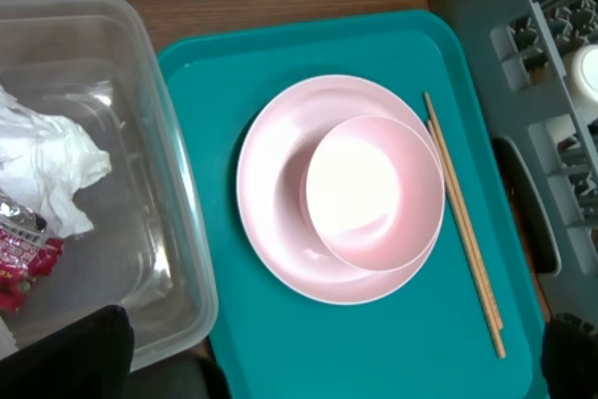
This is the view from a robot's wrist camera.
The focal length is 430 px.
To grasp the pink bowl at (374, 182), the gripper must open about 11 centimeters.
